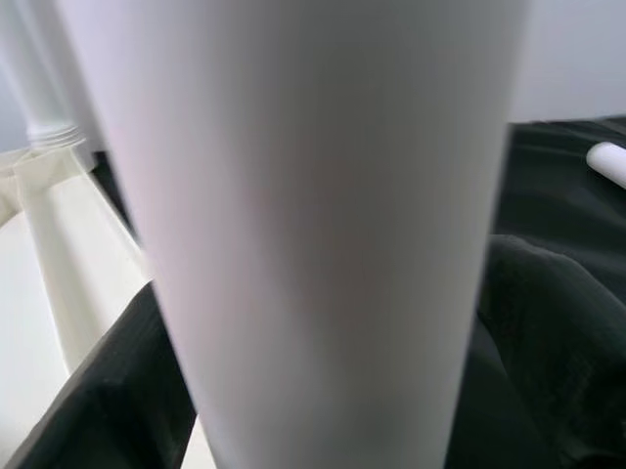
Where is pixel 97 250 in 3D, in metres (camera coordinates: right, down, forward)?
(-0.153, 0.015, 0.281)

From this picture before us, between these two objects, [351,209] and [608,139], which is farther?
[608,139]

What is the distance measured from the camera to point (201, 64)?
50mm

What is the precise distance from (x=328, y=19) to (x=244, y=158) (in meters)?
0.020

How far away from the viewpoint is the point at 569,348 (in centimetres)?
6.1

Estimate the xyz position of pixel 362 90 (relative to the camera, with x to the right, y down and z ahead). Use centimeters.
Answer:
(0.6, -1.8, 5.2)

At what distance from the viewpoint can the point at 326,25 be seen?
0.047 m

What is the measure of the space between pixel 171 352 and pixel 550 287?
0.064 meters

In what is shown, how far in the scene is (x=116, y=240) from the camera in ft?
0.938

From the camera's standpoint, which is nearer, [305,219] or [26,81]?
[305,219]

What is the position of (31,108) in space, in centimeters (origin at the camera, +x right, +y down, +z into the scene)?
(-31.4, -13.5, 44.3)

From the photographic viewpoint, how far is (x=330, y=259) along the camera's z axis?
61mm

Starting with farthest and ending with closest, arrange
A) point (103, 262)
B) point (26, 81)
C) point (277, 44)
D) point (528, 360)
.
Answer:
point (26, 81) > point (103, 262) > point (528, 360) > point (277, 44)

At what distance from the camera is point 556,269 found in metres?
0.070

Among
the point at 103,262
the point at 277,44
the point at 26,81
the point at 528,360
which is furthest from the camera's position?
the point at 26,81

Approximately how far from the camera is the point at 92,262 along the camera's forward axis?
270 mm

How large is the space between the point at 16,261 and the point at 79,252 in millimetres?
60

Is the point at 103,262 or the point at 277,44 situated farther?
the point at 103,262

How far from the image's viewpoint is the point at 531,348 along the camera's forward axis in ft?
0.221

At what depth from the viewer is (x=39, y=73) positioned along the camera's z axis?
434 mm

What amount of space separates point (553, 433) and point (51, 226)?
1.225 ft

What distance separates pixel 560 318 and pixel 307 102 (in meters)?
0.052

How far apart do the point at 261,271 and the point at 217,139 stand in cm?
2.1
